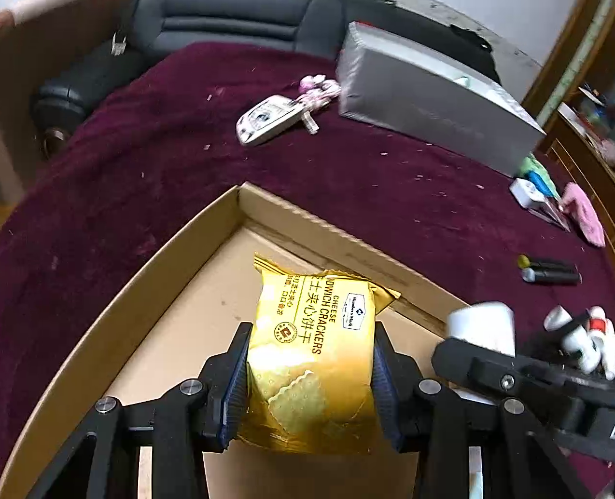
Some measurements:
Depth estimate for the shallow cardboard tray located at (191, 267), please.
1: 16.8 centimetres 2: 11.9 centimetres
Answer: 1
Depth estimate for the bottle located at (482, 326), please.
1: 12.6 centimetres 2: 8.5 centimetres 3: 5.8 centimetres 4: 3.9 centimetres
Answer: 1
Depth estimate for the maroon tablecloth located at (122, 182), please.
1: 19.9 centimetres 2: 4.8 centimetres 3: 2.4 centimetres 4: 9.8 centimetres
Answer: 1
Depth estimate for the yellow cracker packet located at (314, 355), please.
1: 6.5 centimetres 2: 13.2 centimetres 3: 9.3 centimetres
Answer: 3
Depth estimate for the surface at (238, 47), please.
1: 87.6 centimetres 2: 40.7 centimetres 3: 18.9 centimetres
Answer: 2
